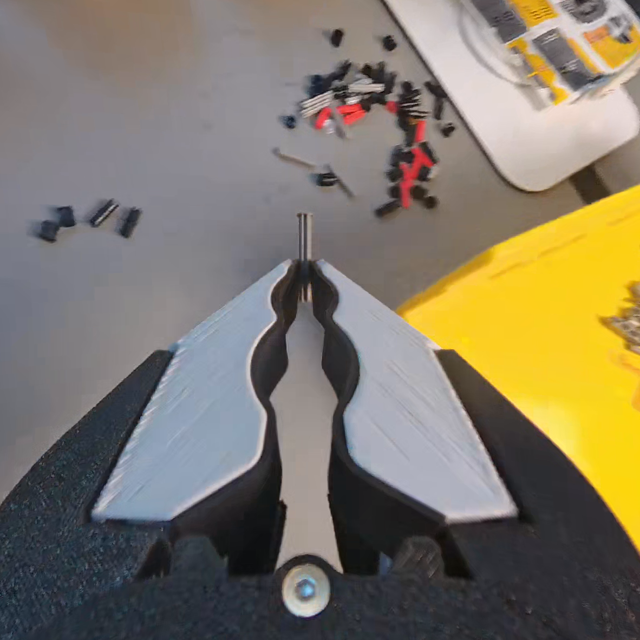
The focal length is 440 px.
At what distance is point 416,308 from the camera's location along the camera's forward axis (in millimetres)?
193

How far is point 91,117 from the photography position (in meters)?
0.226

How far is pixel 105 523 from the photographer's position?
0.207 ft

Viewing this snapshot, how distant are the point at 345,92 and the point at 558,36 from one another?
200 mm

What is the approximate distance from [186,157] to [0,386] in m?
0.144

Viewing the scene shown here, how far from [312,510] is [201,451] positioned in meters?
0.160

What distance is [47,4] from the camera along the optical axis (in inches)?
9.16

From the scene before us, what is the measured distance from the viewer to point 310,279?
137 millimetres

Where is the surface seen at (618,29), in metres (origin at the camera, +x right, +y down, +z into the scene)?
(0.265, -0.260, 0.388)

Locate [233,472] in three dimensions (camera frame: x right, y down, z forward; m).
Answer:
(-0.014, 0.024, 0.070)

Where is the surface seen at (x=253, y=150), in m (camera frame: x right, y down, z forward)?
(-0.040, -0.099, 0.251)

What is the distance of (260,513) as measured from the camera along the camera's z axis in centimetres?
7.5

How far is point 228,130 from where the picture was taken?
24.9 centimetres

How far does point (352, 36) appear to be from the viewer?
29.4 cm

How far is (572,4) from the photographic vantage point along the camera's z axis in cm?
37.3
